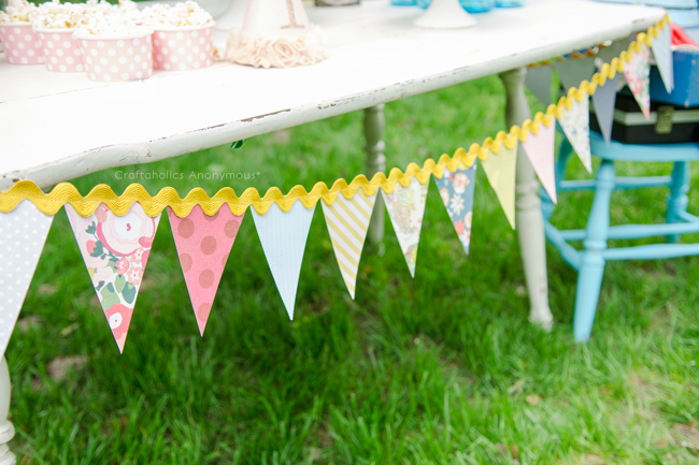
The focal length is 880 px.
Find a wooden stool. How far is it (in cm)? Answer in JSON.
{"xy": [601, 218], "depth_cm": 185.2}
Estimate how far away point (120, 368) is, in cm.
180.2
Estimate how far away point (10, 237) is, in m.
1.08
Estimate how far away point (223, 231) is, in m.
1.22
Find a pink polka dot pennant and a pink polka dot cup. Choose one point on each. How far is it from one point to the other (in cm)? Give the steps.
Pink polka dot pennant: at (203, 253), depth ~ 121.6 cm
Pink polka dot cup: at (117, 56), depth ~ 131.0 cm
Offset across the image ~ 32.7 cm
Depth offset = 131.0 - 121.6 = 9.4 cm
Distance = sqrt(offset across the image**2 + depth offset**2) = sqrt(32.7**2 + 9.4**2) = 34.0 cm
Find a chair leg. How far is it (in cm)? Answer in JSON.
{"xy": [593, 255], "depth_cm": 187.1}
